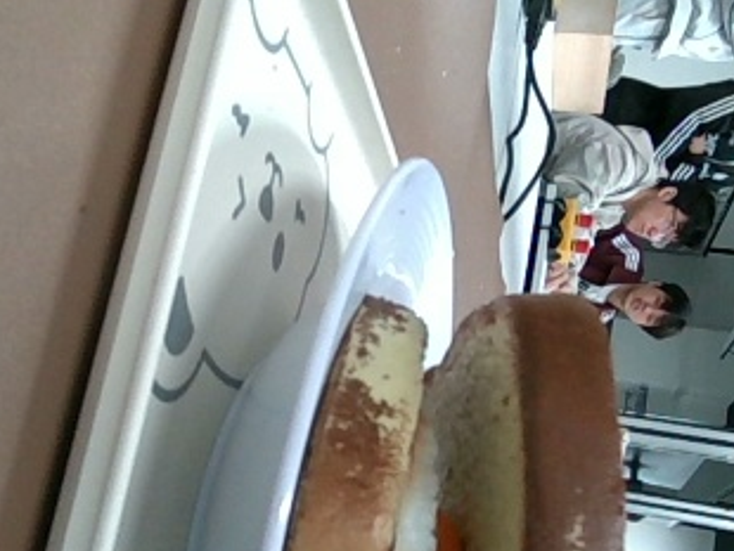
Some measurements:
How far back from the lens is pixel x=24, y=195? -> 14.0 centimeters
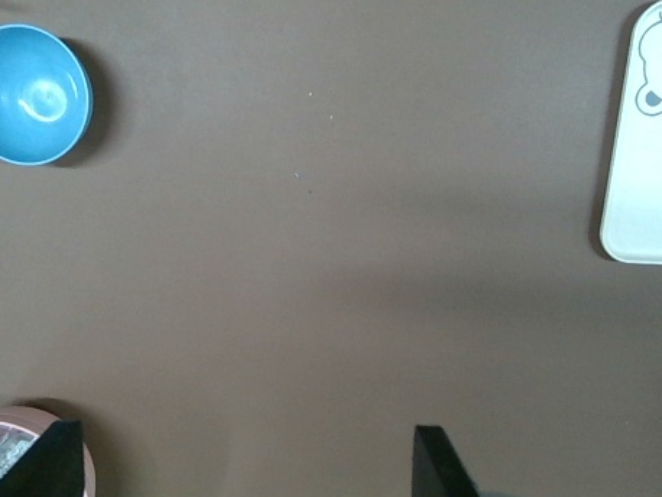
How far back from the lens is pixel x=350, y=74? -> 58.5 centimeters
